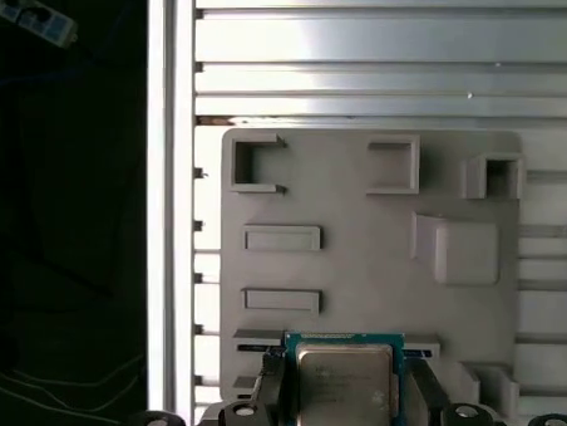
**How far is the cpu at 341,392 from the grey parts holder at 363,220? No need to be exact. Reply in plain English.**
217 mm

**Tell me: the grey parts holder at 363,220 or the cpu at 341,392, which is nearer the camera? Reply in plain English.**
The cpu sits closer.

**From the surface at 517,81, how far is the surface at 563,82? No need to be exact. Reply in plain English.**
roughly 33 mm

**How long would a straight line from the surface at 162,298 to the surface at 309,142 be? No need to be exact. Reply in plain English.**
Just about 163 mm.

**how far away is the surface at 358,406 from the surface at 552,69
No need to be exact. Reply in plain English.**
Straight line: 306 mm.

